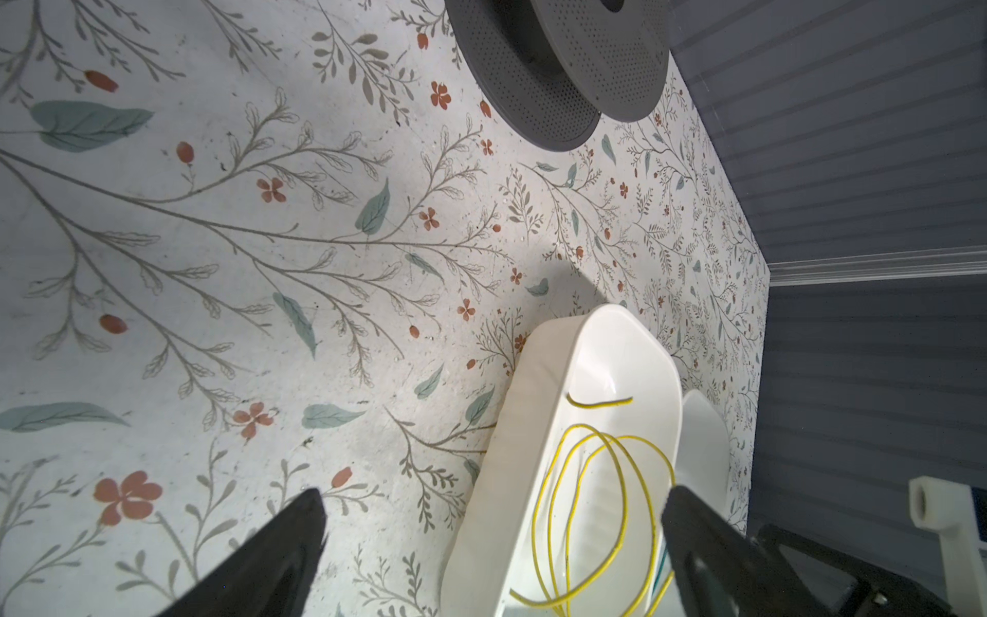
* **the R-hand white tray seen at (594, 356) distance (gripper tips):** 24.0 centimetres
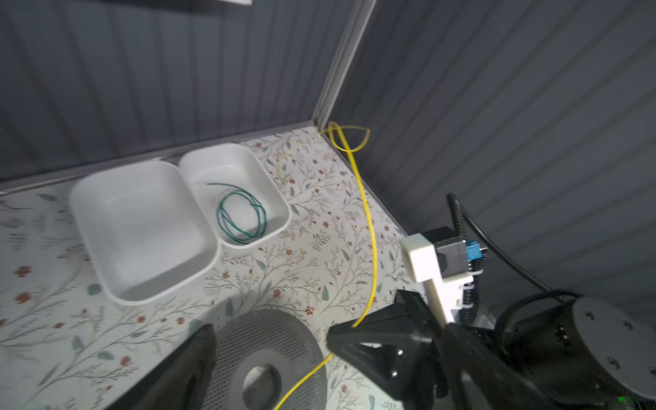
* **the grey perforated spool distance (gripper tips):** 32.4 centimetres
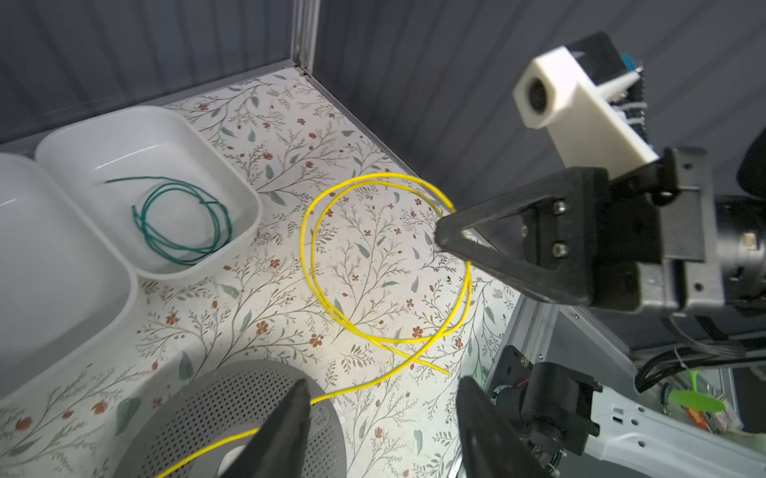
* **the grey perforated spool distance (gripper tips):** 25.6 centimetres
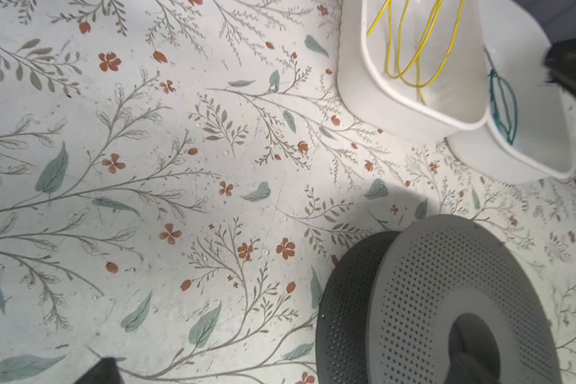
* **the grey perforated spool seen at (344, 307) distance (gripper tips):** 19.6 centimetres
